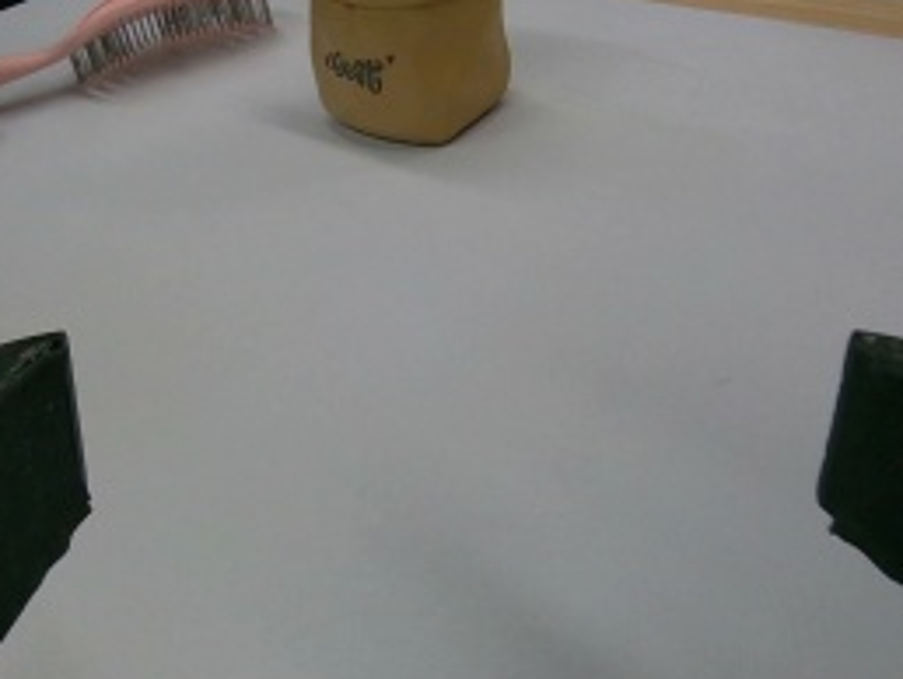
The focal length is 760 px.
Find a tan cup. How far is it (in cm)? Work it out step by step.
Position in the image: (411, 50)
Endpoints: (314, 25), (503, 18)
Size in the image = √((503 - 314)² + (25 - 18)²) = 189 px
Physical size ≈ 7.5 cm
Distance = focal length × physical size / size in the image = 760 × 7.5 / 189 = 30.2 cm
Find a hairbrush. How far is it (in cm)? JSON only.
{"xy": [197, 8], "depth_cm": 44.0}
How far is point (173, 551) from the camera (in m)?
0.18
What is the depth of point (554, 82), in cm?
34.2
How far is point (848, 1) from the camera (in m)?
0.41
